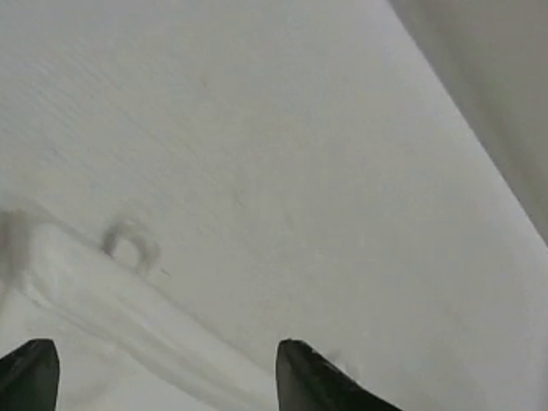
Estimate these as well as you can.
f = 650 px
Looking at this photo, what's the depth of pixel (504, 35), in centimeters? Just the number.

51.6

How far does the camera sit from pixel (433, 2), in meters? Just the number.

0.508

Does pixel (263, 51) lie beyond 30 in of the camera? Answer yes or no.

No

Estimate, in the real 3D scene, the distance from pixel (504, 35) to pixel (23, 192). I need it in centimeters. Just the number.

39.6

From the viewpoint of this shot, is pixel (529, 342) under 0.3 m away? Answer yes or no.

No

